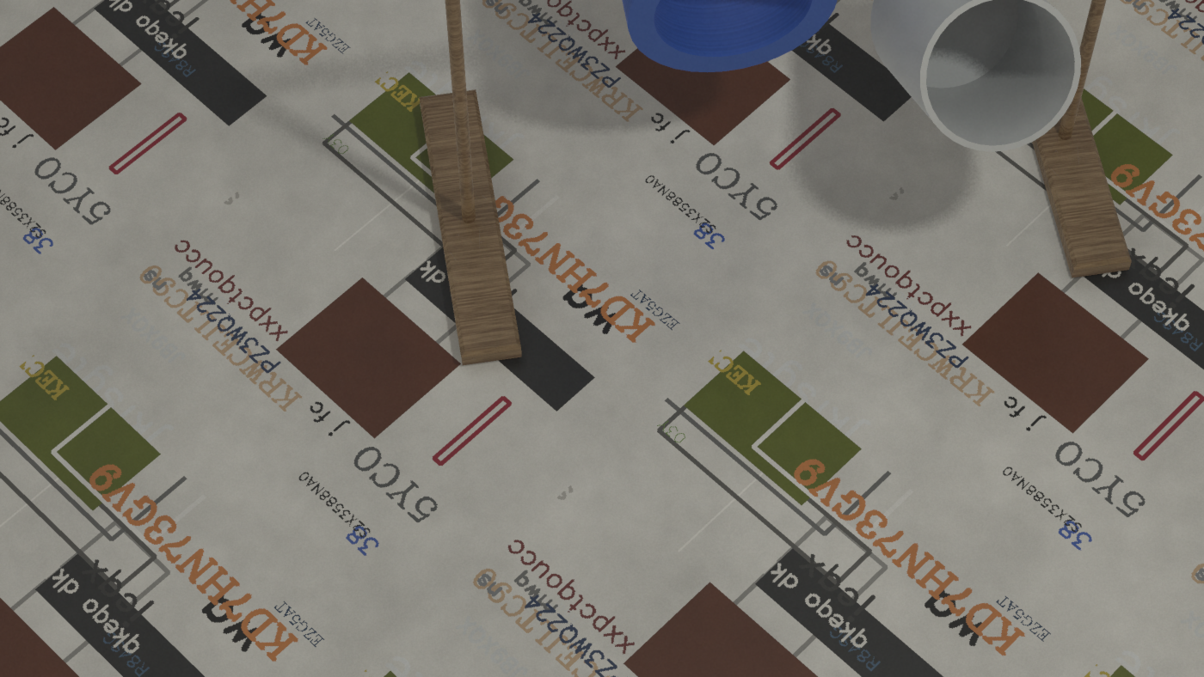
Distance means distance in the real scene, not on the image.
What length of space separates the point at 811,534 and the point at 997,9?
0.274 meters

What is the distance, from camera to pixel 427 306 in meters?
1.432

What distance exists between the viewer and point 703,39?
1362 mm

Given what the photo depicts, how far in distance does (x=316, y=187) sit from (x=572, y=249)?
5.47 inches

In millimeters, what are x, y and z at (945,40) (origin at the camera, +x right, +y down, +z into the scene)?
(169, -147, 1391)

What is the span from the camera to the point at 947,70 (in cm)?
139.7

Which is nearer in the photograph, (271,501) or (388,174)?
(271,501)

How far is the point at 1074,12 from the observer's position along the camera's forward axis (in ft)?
5.004

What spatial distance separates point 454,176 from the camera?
1458 mm

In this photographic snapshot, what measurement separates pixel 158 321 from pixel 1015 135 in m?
0.440

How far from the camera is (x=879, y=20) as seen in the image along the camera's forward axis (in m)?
1.369

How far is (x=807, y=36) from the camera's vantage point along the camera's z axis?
4.448 feet

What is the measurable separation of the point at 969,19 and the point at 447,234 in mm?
285

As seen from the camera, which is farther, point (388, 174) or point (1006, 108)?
point (388, 174)

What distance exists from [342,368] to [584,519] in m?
0.148

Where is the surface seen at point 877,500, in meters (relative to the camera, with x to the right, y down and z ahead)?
(0.135, 0.079, 1.378)

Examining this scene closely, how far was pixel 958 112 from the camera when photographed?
1.362 m

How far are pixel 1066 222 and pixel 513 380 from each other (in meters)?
0.295

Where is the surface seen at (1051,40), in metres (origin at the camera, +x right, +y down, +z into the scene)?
(0.213, -0.141, 1.340)

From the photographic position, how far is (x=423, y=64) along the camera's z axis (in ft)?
4.947
